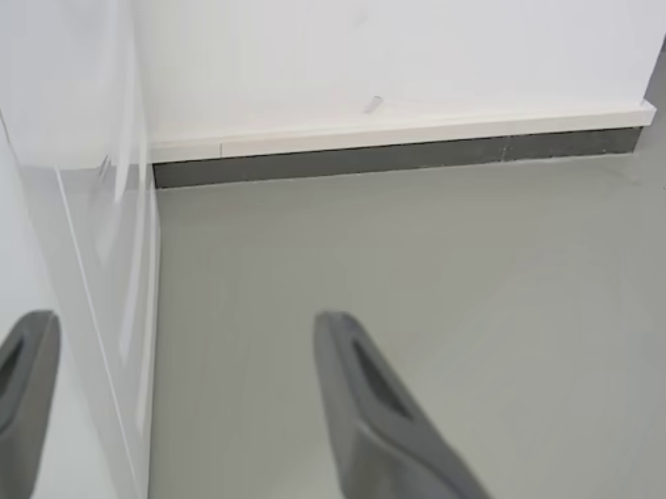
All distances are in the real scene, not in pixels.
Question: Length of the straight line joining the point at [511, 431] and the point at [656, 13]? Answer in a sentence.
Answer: The estimated distance from the point at [656, 13] to the point at [511, 431] is 22.4 in.

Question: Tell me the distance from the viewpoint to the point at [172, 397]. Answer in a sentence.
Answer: The photo places the point at [172, 397] at a depth of 26.1 in.

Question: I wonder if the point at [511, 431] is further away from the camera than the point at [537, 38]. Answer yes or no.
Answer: No

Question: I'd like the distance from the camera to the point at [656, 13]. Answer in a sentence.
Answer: In this image, the depth of the point at [656, 13] is roughly 35.9 in.

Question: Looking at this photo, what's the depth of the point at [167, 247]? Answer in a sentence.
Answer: Looking through the camera, the point at [167, 247] is about 33.6 in away.

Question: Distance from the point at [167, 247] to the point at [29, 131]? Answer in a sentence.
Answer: The actual distance between the point at [29, 131] and the point at [167, 247] is close to 23.6 in.

